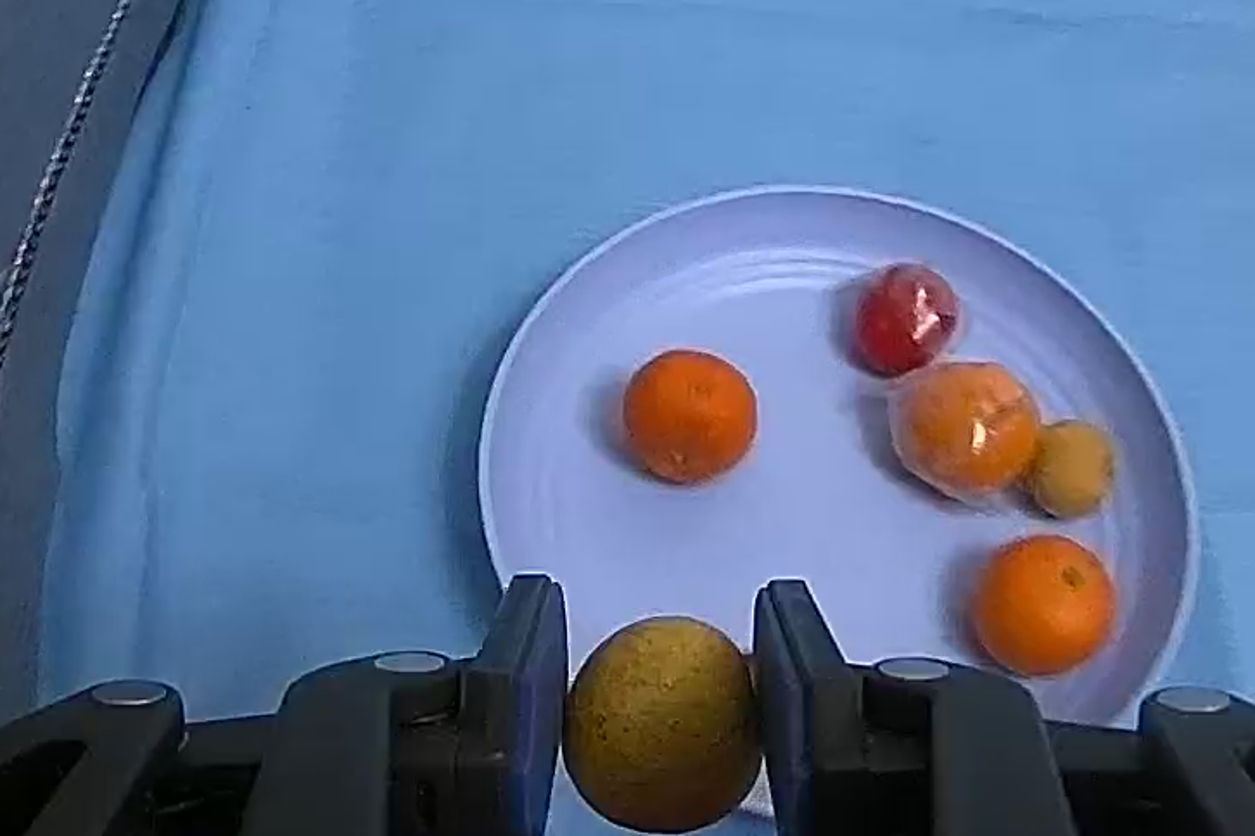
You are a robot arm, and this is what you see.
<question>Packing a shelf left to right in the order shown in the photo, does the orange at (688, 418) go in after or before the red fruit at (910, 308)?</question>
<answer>Before.</answer>
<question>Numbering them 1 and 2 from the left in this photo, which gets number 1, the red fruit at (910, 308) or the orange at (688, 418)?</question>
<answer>The orange.</answer>
